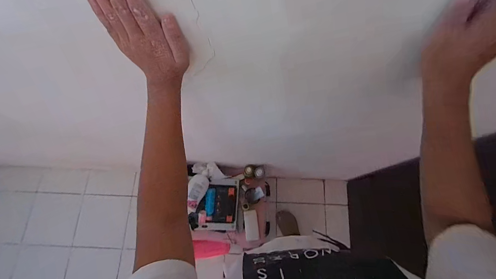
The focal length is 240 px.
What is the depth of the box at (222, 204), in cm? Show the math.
Edges: (213, 180), (213, 231)
Physical size ≈ 25.0 cm
Size in pixels = 231 − 180 = 51 px
Distance = focal length × physical size / size in pixels = 240 × 25.0 / 51 = 117.6 cm
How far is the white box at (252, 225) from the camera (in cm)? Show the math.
Edges: (249, 209), (253, 240)
Physical size ≈ 16.2 cm
Size in pixels = √((253 − 249)² + (240 − 209)²) = 31 px
Distance = focal length × physical size / size in pixels = 240 × 16.2 / 31 = 125.4 cm
